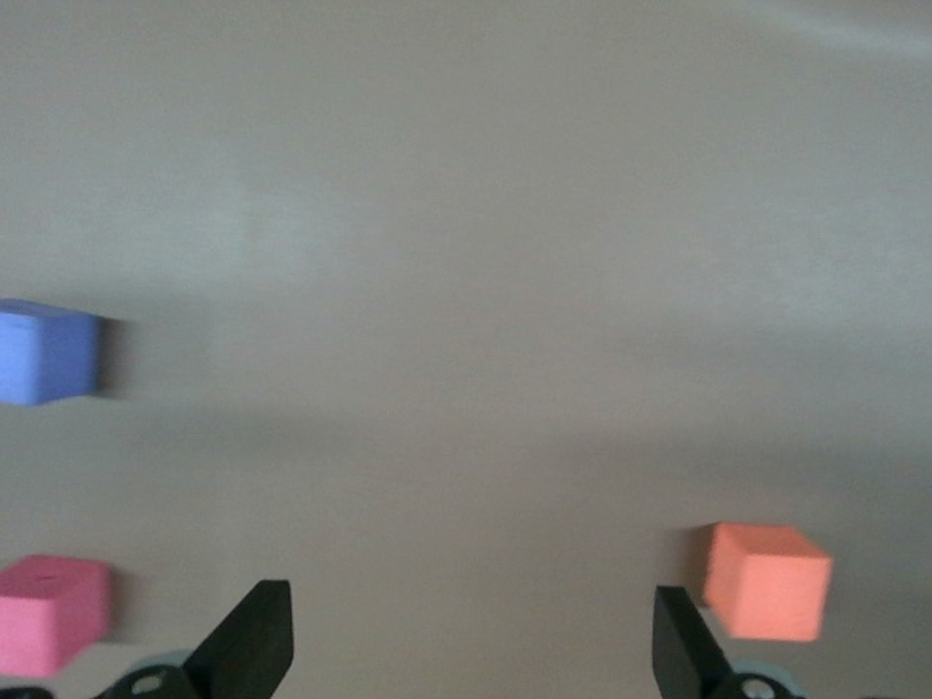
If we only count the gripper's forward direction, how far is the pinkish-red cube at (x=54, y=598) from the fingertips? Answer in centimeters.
Approx. 25.0 centimeters.
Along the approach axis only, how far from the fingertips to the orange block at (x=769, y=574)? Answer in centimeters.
25.3 centimeters ahead.
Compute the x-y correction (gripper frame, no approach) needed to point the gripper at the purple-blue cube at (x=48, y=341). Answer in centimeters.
The gripper should go 29.5 centimeters to the left and 7.1 centimeters up.
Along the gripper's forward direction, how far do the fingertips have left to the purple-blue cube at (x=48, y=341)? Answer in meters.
The purple-blue cube at (x=48, y=341) is 0.243 meters ahead.
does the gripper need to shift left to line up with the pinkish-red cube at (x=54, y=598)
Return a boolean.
True
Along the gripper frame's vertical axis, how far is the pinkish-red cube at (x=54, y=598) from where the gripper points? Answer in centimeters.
The up/down move of the end effector in its own frame that lines it up with the pinkish-red cube at (x=54, y=598) is 10.7 centimeters down.
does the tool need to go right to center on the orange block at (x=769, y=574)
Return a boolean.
True
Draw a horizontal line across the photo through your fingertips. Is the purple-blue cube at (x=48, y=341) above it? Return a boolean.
True.
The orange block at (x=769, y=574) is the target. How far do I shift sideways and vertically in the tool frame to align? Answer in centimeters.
To center the orange block at (x=769, y=574) on the tool axis, the gripper moves 18.8 centimeters to the right and 9.0 centimeters down.
